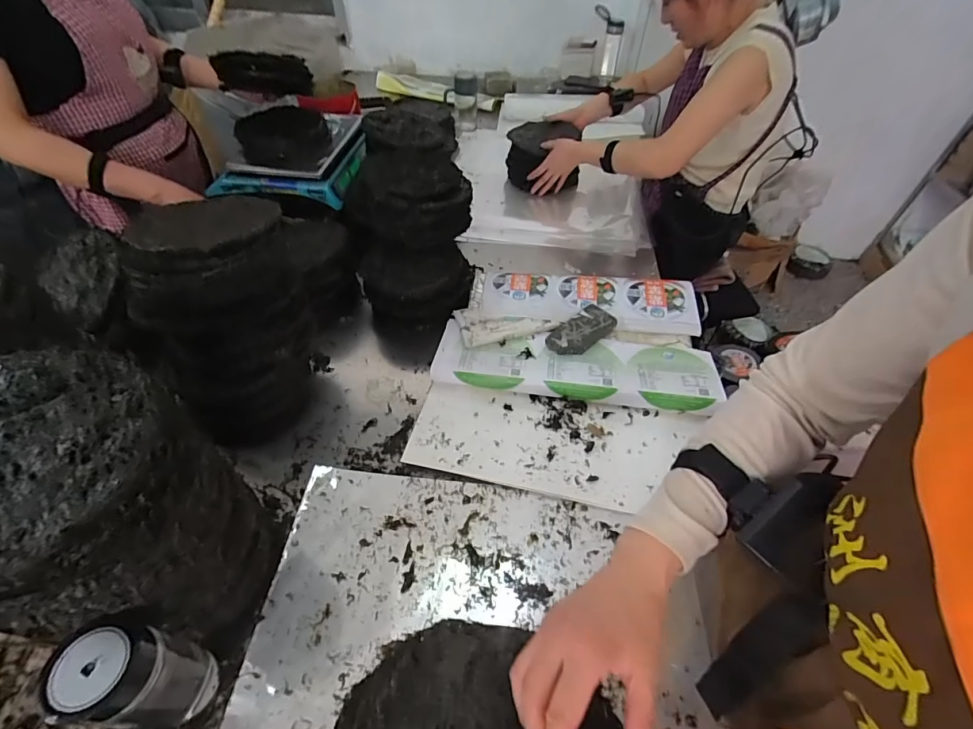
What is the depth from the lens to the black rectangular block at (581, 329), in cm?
85.4
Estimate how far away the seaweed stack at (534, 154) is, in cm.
127.0
